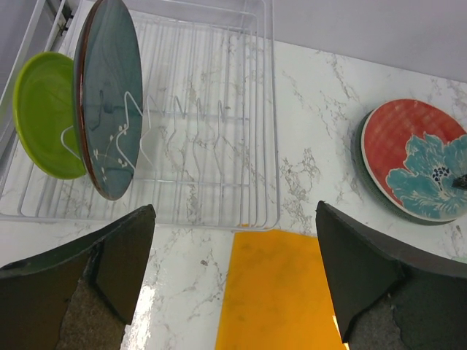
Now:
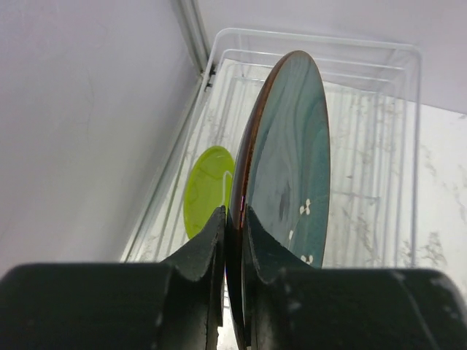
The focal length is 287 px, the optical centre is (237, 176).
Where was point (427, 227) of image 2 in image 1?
[301, 145]
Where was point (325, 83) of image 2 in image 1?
[195, 23]
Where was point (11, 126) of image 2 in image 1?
out of view
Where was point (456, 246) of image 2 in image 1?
[326, 157]
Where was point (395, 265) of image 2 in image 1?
[278, 181]
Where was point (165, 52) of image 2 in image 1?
out of view
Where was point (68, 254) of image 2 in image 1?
out of view
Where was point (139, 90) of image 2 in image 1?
out of view
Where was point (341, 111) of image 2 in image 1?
[213, 49]
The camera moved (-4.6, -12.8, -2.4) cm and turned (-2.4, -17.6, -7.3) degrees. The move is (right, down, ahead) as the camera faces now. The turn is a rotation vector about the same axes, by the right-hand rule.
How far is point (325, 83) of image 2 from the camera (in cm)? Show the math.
In image 1: (195, 23)
Lens distortion: small
Corrected for the turn = (195, 23) rotated by (2.4, 17.6, 7.3) degrees = (305, 6)
Parallax in y = 6 - 83 = -77 px
Pixels from centre = 6 - 176 = -170 px
Depth = (focal length × move down - pixels from centre × move ahead) / parallax = (287 × (-12.8) - (-170) × (-2.4)) / (-77) = (-3673.6 - 408) / (-77) = -4081.6 / (-77) = 53.0 cm
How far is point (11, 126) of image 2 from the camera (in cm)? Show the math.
In image 1: out of view, so can't triangulate
Depth ≈ 26.1 cm
